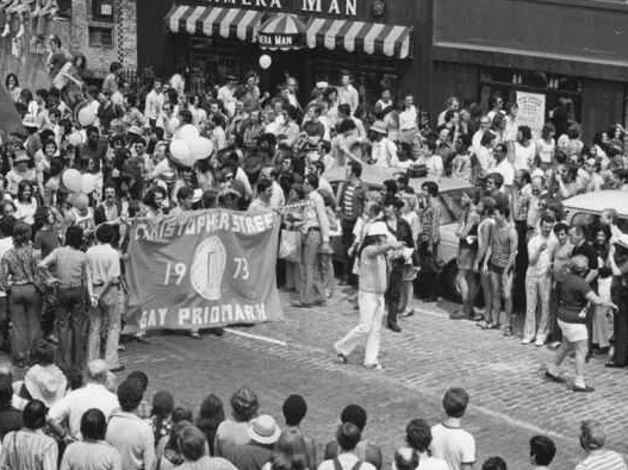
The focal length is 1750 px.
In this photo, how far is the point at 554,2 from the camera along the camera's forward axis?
103 feet

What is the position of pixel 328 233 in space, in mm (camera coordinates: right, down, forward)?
(183, -15, 22562)

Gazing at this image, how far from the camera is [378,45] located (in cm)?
3384

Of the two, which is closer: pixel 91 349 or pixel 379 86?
pixel 91 349

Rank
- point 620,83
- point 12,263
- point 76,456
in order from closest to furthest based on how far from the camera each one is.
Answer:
point 76,456, point 12,263, point 620,83

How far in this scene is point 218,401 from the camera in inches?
535

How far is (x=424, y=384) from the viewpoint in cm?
1979

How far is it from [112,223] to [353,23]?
14.7 metres

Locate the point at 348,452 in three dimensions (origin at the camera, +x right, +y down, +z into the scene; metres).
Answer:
(0.25, 1.60, 12.89)

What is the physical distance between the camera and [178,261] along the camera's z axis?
21010 millimetres

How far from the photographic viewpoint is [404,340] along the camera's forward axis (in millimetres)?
21538

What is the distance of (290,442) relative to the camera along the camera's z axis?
12.9 m

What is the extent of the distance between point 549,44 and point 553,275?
457 inches

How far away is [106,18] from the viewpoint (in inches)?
1603

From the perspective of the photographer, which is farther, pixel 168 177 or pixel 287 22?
pixel 287 22

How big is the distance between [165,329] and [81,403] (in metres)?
7.36

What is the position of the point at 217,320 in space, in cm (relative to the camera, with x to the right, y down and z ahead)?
(-118, 105, 2139)

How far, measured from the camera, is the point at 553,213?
2047 cm

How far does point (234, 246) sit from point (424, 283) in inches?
128

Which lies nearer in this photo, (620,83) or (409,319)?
(409,319)

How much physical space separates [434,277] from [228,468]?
35.4 feet

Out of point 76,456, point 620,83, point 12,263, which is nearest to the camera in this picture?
point 76,456

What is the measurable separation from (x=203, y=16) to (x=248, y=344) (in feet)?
55.2
